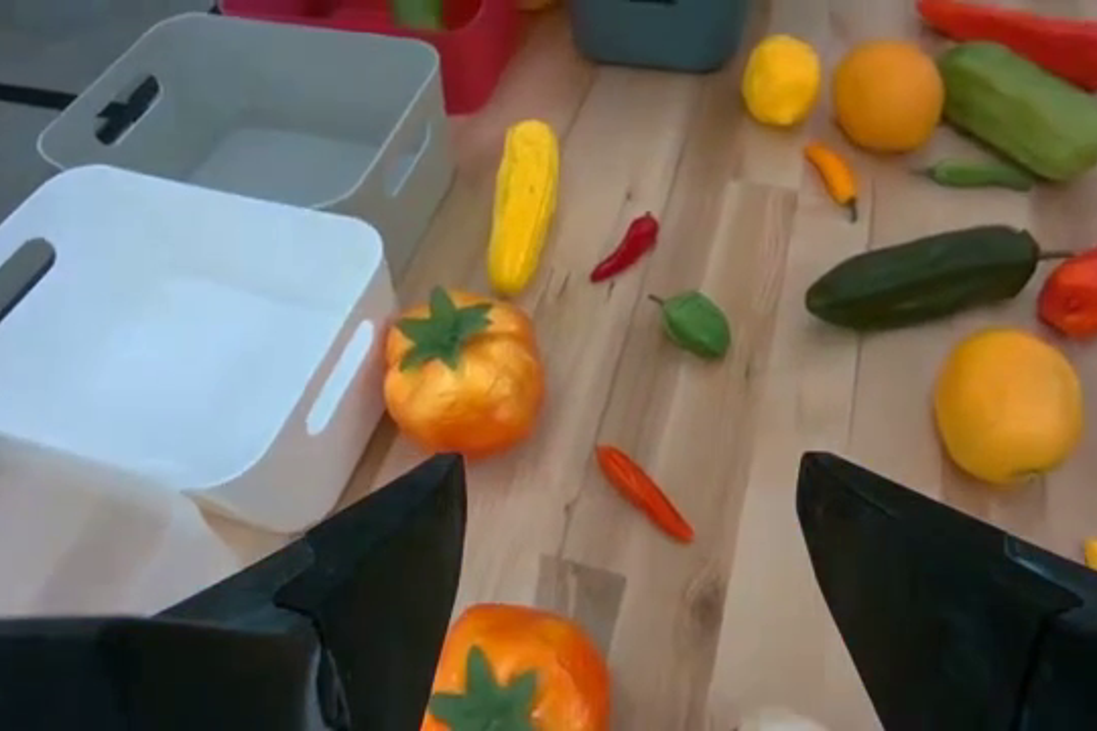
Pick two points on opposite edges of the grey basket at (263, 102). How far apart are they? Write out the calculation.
True size: about 20.7 cm
Edge pixels: (113, 64), (451, 174)
Size in the image = sqrt((451 - 113)^2 + (174 - 64)^2) = 355 px
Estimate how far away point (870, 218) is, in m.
0.395
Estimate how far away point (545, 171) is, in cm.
38.6
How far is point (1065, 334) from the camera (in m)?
0.339
